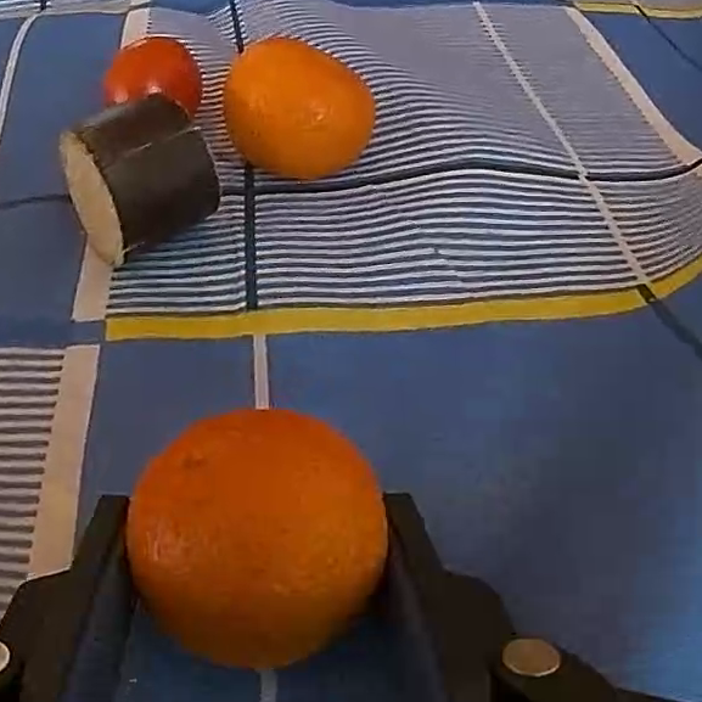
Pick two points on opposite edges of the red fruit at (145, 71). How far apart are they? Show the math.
Actual span ≈ 2.7 cm
Edge pixels: (108, 67), (201, 79)
Span in pixels = √((201 − 108)² + (79 − 67)²) = 94 px
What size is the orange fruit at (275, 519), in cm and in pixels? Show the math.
Actual span ≈ 3.7 cm
Edge pixels: (158, 619), (358, 450)
Span in pixels = √((358 − 158)² + (619 − 450)²) = 262 px
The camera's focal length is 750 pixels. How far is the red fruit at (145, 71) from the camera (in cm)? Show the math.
Depth = focal length × actual span ÷ span in pixels = 750 × 2.7 ÷ 94 = 21.5 cm
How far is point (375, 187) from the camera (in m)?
0.191
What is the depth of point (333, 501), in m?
0.098
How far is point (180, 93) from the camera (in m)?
0.200
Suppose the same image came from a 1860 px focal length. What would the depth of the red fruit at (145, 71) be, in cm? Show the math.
Depth = focal length × actual span ÷ span in pixels = 1860 × 2.7 ÷ 94 = 53.4 cm
